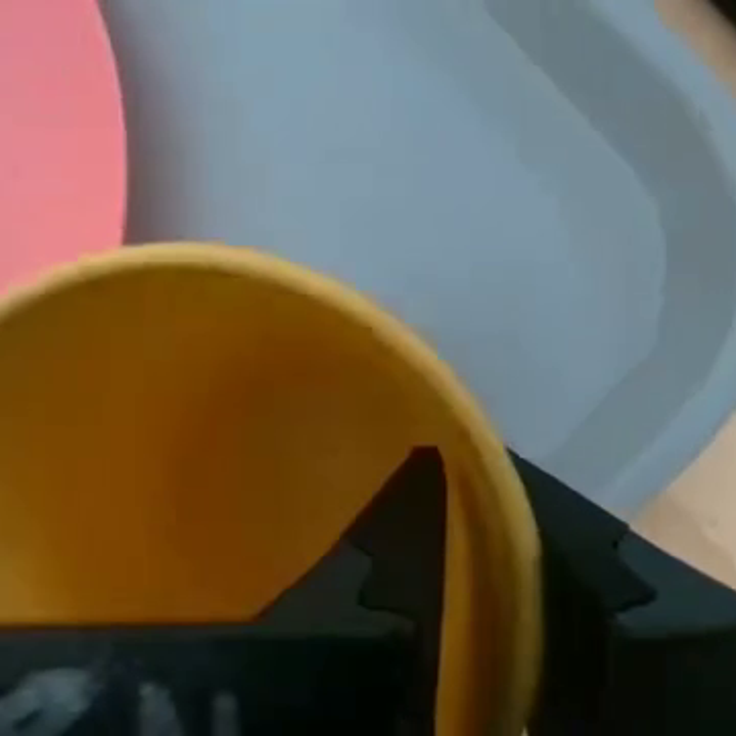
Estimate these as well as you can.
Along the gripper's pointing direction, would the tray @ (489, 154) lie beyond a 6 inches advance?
no
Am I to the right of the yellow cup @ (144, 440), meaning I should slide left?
yes
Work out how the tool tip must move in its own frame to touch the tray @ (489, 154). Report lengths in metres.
right: 0.01; up: 0.05; forward: 0.08
